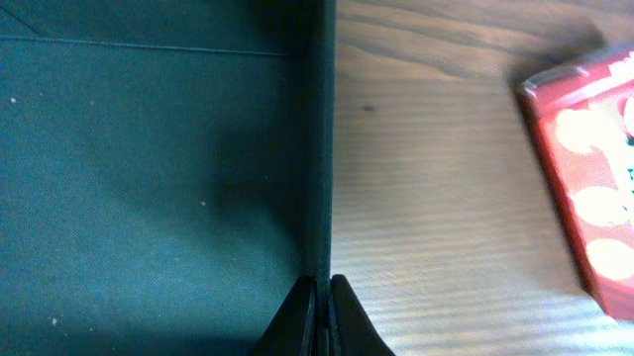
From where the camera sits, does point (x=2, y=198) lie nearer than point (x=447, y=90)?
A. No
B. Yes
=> B
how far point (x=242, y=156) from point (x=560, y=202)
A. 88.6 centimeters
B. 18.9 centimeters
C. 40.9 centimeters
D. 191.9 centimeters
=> B
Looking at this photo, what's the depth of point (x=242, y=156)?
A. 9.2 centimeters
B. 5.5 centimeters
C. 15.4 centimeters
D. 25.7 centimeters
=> C
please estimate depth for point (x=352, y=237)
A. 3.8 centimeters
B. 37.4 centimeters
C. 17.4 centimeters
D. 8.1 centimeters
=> C
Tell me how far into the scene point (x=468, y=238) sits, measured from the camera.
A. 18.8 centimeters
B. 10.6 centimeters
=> A
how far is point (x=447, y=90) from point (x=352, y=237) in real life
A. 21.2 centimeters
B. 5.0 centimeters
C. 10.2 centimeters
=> C
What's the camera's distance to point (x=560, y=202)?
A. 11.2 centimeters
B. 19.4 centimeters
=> B
